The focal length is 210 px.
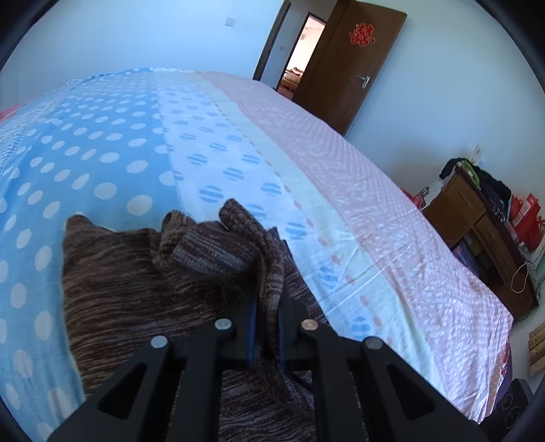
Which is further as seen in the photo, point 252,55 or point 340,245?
point 252,55

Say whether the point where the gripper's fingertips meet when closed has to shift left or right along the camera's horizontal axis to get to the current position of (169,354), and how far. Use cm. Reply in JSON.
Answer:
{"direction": "left", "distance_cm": 3.4}

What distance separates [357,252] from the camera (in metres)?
0.26

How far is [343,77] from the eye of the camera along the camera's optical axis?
1478 millimetres

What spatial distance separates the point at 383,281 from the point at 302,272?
130 millimetres

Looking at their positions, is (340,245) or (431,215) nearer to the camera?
(340,245)

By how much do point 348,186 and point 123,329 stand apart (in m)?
0.40

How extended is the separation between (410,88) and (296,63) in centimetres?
257.3

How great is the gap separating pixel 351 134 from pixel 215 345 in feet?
6.70

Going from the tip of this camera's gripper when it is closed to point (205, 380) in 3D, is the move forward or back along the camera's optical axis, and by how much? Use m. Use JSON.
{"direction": "back", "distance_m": 0.083}

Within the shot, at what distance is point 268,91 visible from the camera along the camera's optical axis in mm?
723

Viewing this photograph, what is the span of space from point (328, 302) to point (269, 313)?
4.68 inches

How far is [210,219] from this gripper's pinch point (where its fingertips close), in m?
0.10

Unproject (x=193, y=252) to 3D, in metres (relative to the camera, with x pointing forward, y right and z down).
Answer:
(0.115, -0.042, 0.012)

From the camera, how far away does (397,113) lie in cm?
126.0

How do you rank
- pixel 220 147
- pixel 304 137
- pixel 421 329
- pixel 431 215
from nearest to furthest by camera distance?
pixel 421 329, pixel 220 147, pixel 304 137, pixel 431 215

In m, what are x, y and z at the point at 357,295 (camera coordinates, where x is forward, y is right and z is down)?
(0.212, 0.104, 0.074)

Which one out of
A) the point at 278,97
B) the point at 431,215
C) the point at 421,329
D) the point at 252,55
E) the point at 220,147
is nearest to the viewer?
the point at 421,329

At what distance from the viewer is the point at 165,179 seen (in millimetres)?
223

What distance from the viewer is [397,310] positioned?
0.22 meters

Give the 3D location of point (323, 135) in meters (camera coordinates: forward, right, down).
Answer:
(0.529, 0.164, -0.270)

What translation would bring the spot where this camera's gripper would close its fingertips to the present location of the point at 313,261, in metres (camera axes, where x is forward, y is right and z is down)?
(0.089, 0.052, -0.002)

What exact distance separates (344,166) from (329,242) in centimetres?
26.2

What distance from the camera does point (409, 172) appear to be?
1361mm

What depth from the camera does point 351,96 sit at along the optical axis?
4.935 ft

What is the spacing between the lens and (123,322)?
10.1 cm

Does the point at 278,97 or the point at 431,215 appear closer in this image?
the point at 278,97
